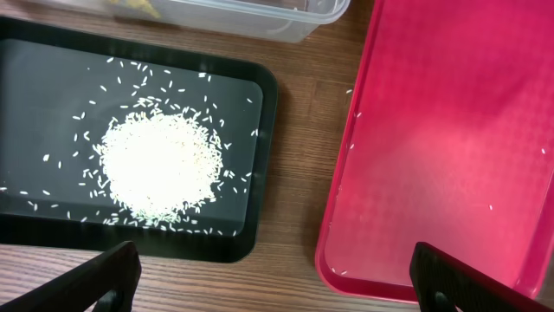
Seen from the wrist camera, the black tray seen at 41,229 is offset from the fingertips by 9.0 inches to the left.
The red tray seen at 445,164 is positioned to the gripper's right.
The approach-axis offset between the TCP and the red tray seen at 445,164 is 8.7 inches.
Along the tool axis, the black tray seen at 41,229 sits beyond the tool tip by 5.5 inches.
